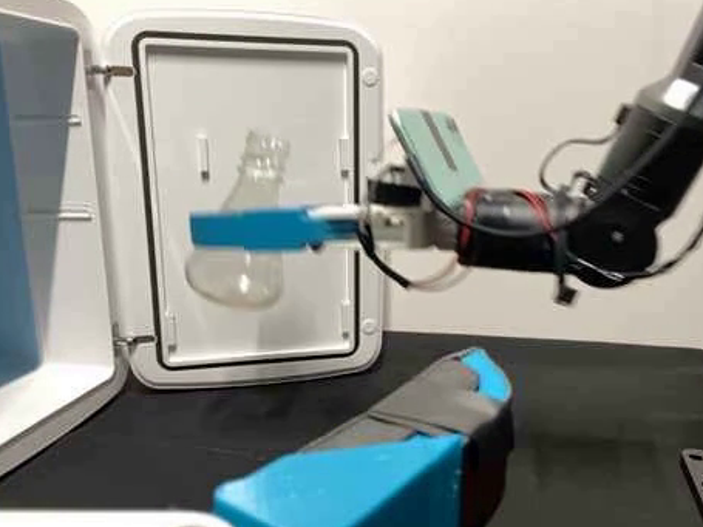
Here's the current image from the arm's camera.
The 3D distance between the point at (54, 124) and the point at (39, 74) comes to 4.2 cm.
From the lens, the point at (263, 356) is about 70.8 cm away.
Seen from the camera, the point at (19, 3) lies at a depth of 54.7 cm.
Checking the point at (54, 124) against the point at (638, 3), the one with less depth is the point at (54, 124).
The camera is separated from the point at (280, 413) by 63.7 cm.
